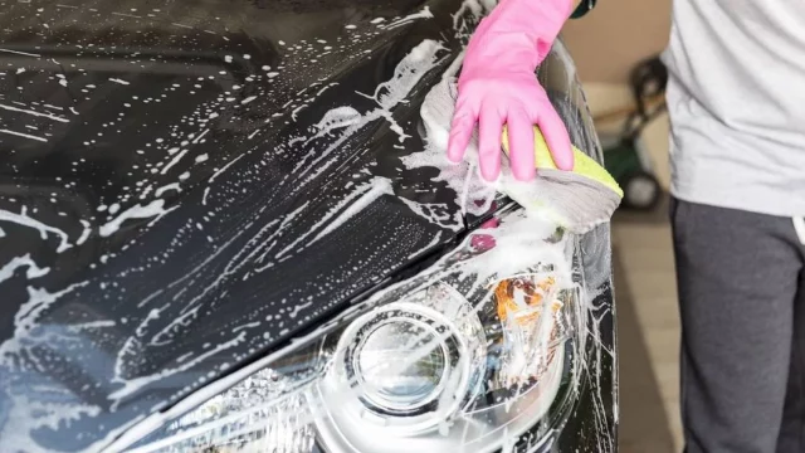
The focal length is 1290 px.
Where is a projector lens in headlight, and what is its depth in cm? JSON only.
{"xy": [411, 374], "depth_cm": 103.4}
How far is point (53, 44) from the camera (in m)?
1.25
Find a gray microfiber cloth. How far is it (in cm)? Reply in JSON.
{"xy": [549, 186], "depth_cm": 113.0}
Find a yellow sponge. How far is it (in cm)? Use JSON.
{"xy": [579, 161], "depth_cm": 116.5}
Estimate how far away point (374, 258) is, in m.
1.06
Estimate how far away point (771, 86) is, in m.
1.21
